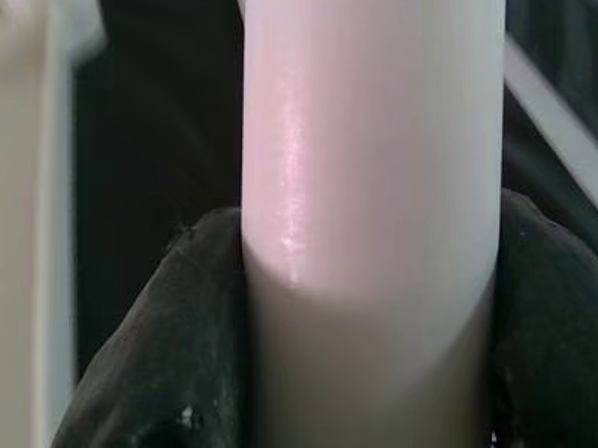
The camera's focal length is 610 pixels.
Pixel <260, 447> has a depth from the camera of 7.5 cm.
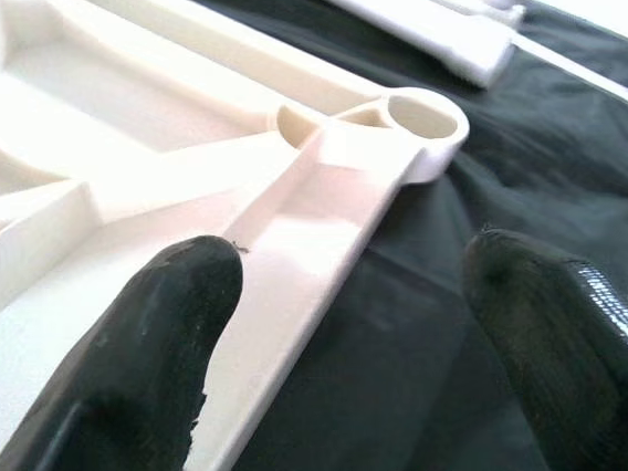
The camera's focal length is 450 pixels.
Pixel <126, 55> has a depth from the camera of 25.1 cm.
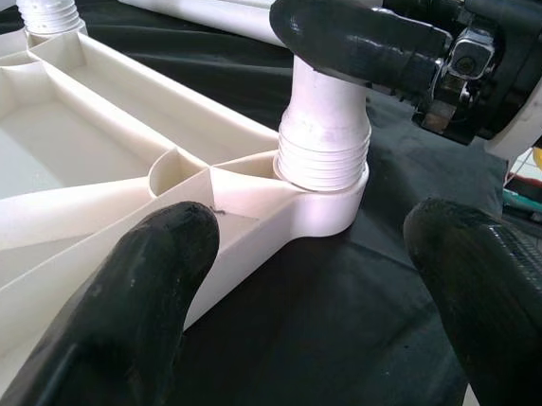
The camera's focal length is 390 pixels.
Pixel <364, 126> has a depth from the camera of 20.0 cm.
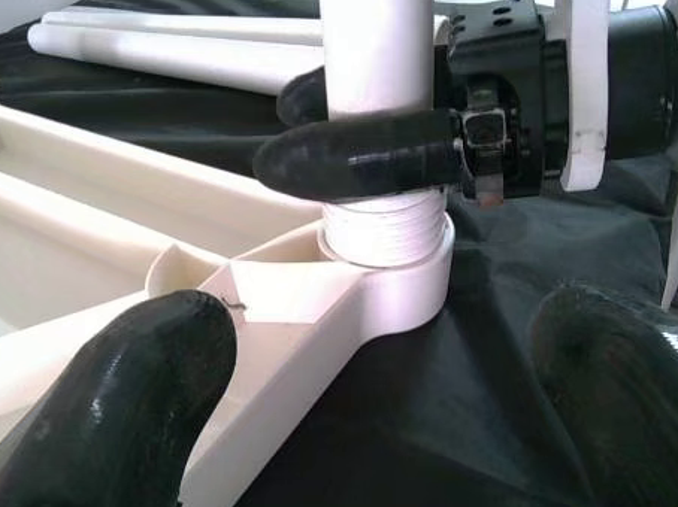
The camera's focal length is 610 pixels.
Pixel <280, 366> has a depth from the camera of 19.2 cm.
